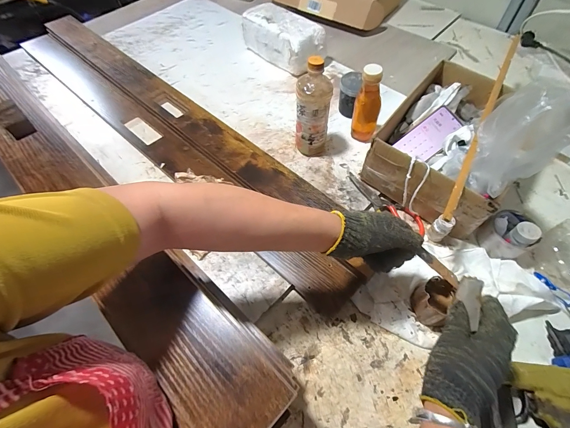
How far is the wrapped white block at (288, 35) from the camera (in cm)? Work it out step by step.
Opposite edges: (242, 15), (324, 56)
Physical size ≈ 26.5 cm
Size in pixels = √((324 − 242)² + (56 − 15)²) = 92 px
Focal length ≈ 280 px
Depth = focal length × physical size ÷ size in pixels = 280 × 26.5 ÷ 92 = 80.7 cm
